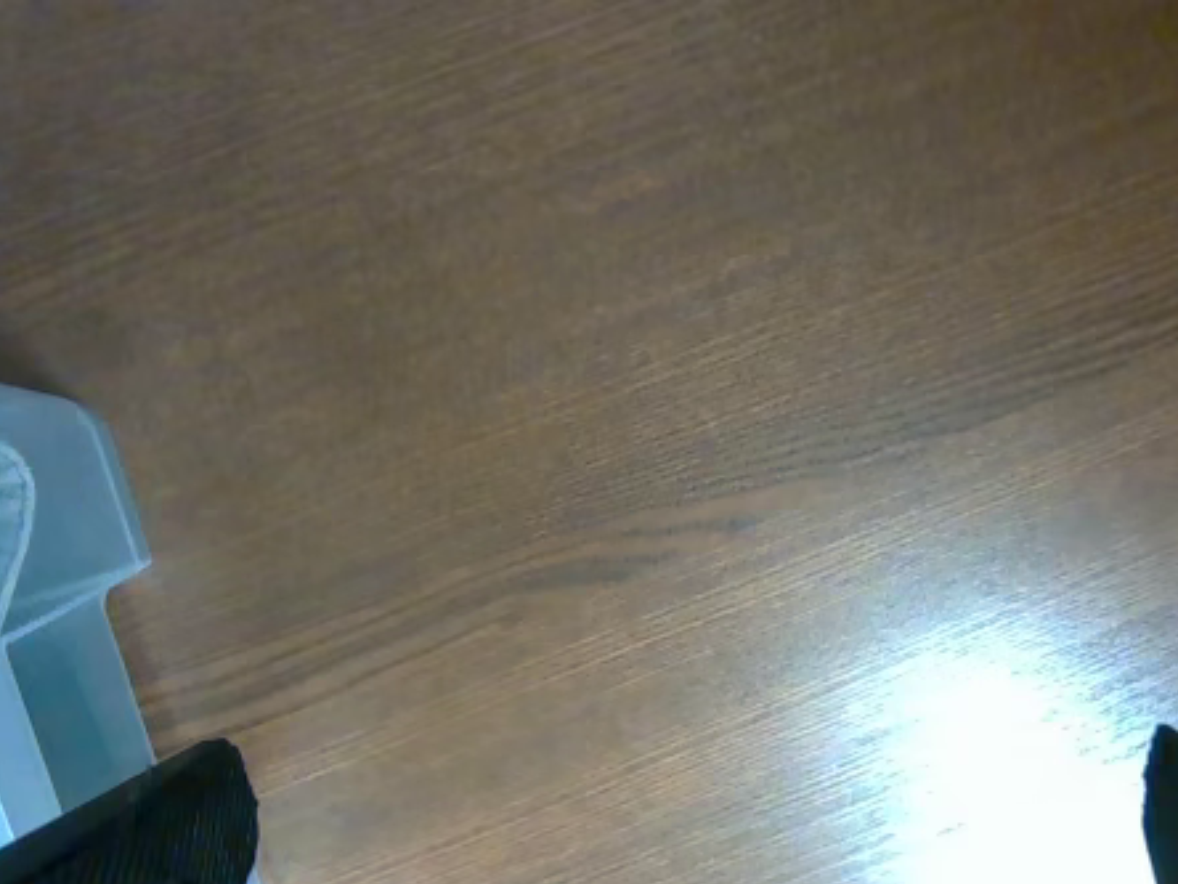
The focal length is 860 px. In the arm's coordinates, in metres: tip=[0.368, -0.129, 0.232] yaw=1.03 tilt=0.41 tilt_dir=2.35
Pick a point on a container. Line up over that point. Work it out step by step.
Container: pixel (19, 712)
Where the gripper would land: (601, 544)
Error right in the picture ≈ -0.146 m
Error up in the picture ≈ -0.028 m
Picture right, in the arm's axes = (cos(yaw), sin(yaw)) = (cos(1.03), sin(1.03)) = (0.515, 0.857)
Picture up, in the arm's axes = (-sin(yaw), cos(yaw)) = (-0.857, 0.515)
Move = error right * picture right + error up * picture up = -0.146 * (0.515, 0.857) + (-0.028) * (-0.857, 0.515) = (-0.051, -0.140) m
Goal = tip + move = (0.368, -0.129) + (-0.051, -0.140) = (0.317, -0.269) m
Length of the move = sqrt((-0.051)^2 + (-0.140)^2) = 0.149 m
Lined up before the move (within 0.02 m)? 0.149 >= 0.02, so no
